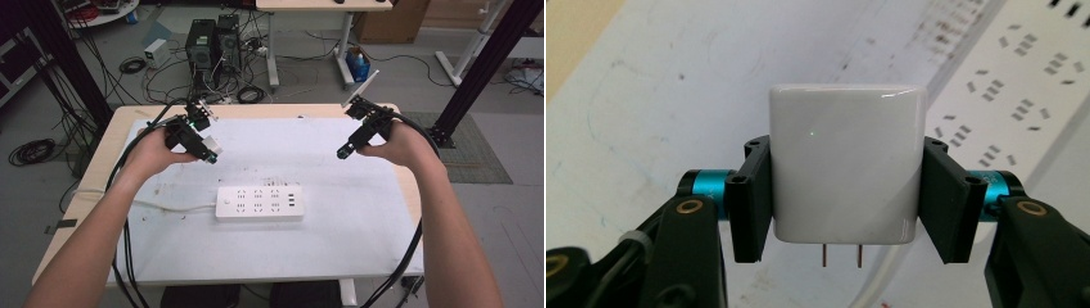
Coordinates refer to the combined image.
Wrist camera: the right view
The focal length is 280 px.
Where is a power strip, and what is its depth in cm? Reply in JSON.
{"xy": [1020, 82], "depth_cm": 20.4}
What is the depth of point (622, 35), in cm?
26.2
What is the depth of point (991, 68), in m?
0.207
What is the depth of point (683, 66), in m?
0.255
